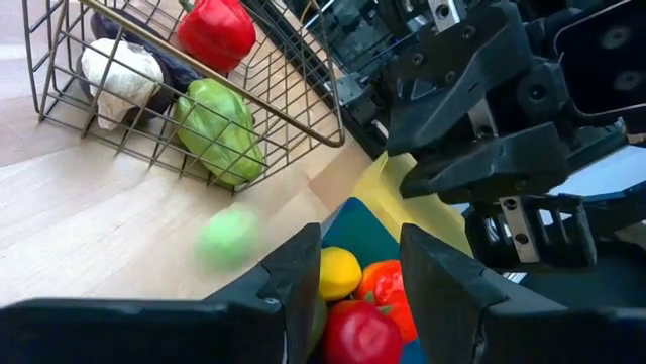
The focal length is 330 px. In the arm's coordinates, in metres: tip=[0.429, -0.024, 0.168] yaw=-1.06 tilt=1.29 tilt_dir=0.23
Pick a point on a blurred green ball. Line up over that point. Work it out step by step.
Blurred green ball: at (227, 238)
Spot straight below the gripper: below the picture
Gap right in the picture ≈ 0.023 m
Gap up in the picture ≈ 0.112 m
Picture right, in the arm's axes = (cos(yaw), sin(yaw)) = (cos(-1.06), sin(-1.06)) = (0.489, -0.872)
Picture up, in the arm's axes = (-sin(yaw), cos(yaw)) = (0.872, 0.489)
Move = gap right · picture right + gap up · picture up = 0.023 · (0.489, -0.872) + 0.112 · (0.872, 0.489) = (0.109, 0.035) m
Goal = tip + move = (0.429, -0.024) + (0.109, 0.035) = (0.538, 0.011) m
Length of the move = √(0.109² + 0.035²) = 0.114 m
Already lined up (within 0.02 m)? 0.114 ≥ 0.02, so no
